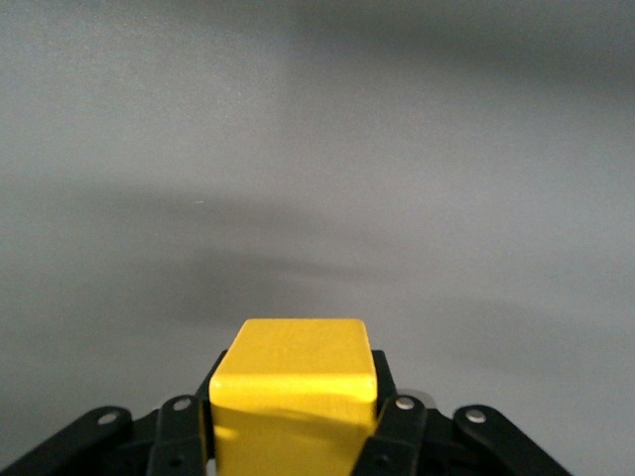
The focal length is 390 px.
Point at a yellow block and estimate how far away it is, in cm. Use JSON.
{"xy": [294, 382], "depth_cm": 11.0}
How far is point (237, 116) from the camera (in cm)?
30.2
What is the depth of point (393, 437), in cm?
9.5
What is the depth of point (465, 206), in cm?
31.7
